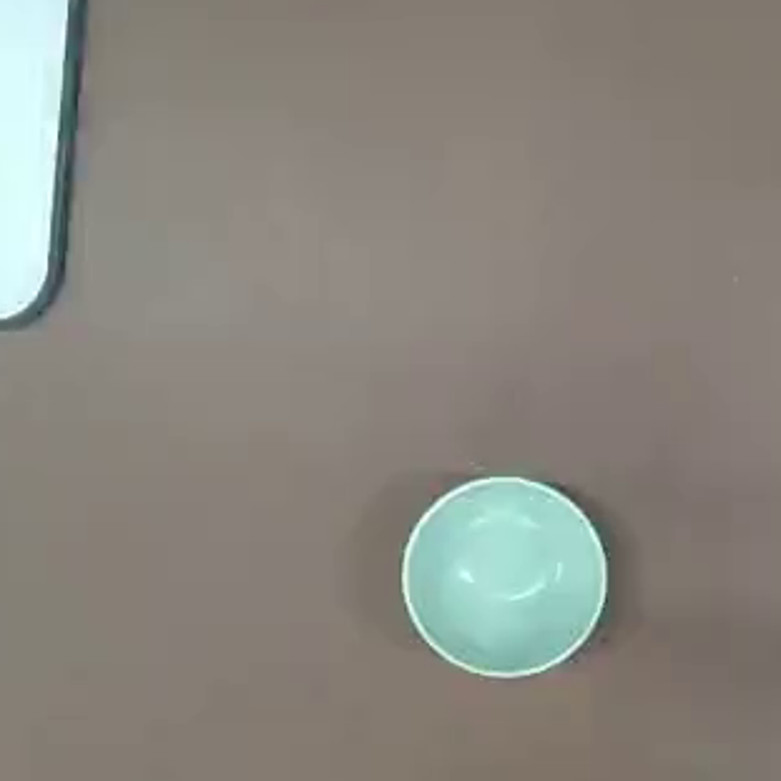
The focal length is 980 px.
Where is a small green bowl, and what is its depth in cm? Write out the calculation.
Pixel: (506, 563)
Edge pixels: (403, 577), (606, 577)
Size in pixels = 606 - 403 = 203 px
Actual size ~ 12.7 cm
Distance = focal length * actual size / size in pixels = 980 * 12.7 / 203 = 61.3 cm
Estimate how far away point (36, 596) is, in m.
0.634
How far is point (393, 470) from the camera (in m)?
0.622
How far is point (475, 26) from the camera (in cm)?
58.3
